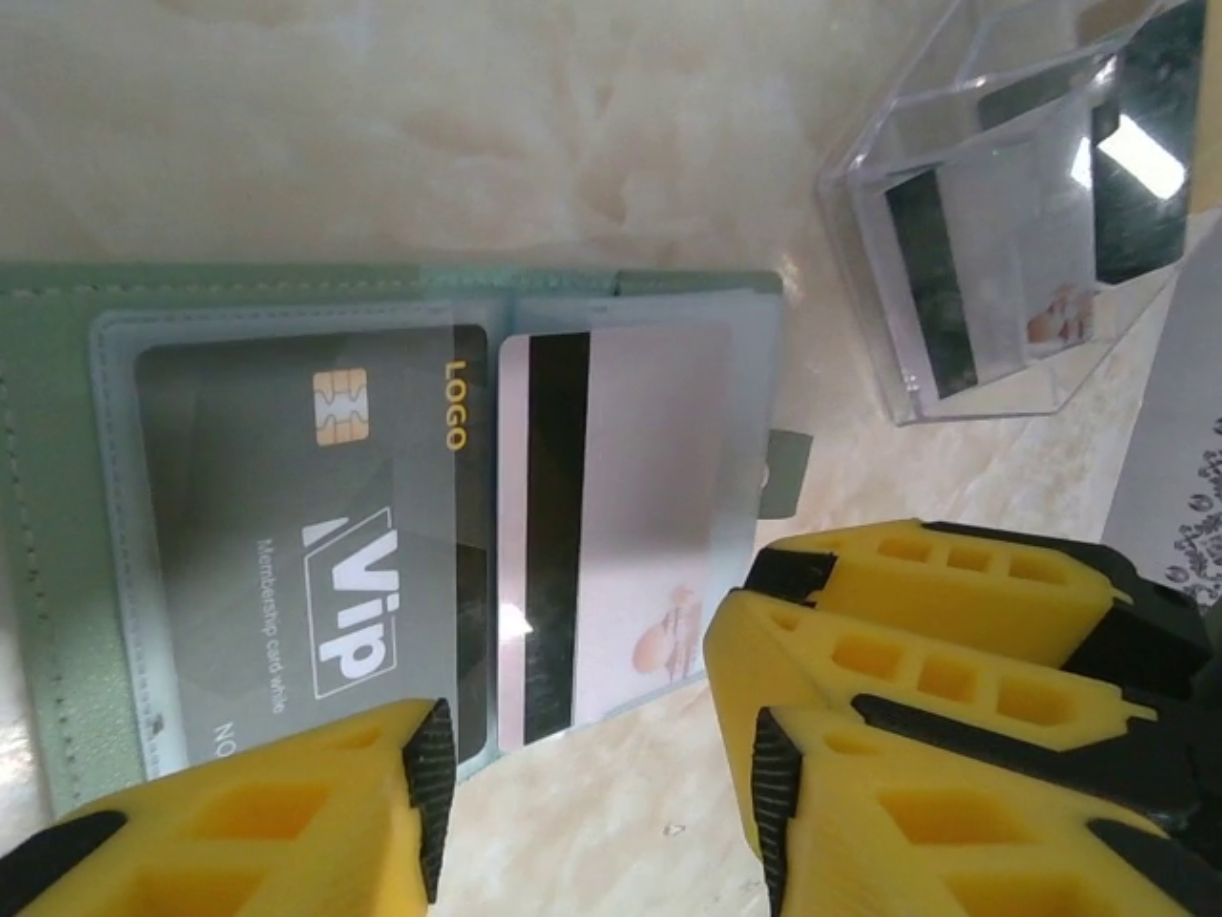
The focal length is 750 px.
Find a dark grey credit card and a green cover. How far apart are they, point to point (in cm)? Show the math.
Dark grey credit card: at (319, 467), depth ~ 11.1 cm
Green cover: at (52, 488), depth ~ 9.5 cm
Difference across the image ~ 2.9 cm
Depth difference = 11.1 - 9.5 = 1.6 cm
Distance = sqrt(difference across the image**2 + depth difference**2) = sqrt(2.9**2 + 1.6**2) = 3.3 cm
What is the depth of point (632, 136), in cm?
14.7
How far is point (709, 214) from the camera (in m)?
0.167
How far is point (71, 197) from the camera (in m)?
0.090
